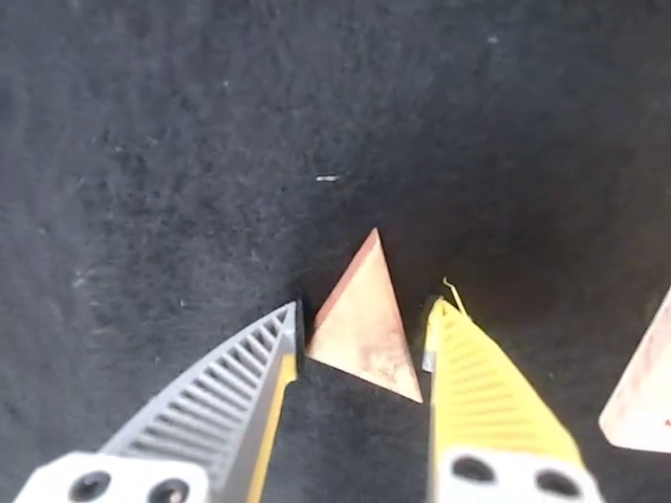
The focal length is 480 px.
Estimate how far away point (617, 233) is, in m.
0.106
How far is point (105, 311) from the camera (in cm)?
11.7
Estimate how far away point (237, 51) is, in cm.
8.8
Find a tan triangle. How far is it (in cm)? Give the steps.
Pixel: (362, 347)
Edges: (312, 338), (400, 315)
Apparent size = √((400 − 312)² + (338 − 315)²) = 91 px
Physical size ≈ 2.2 cm
Depth = focal length × physical size ÷ apparent size = 480 × 2.2 ÷ 91 = 11.6 cm
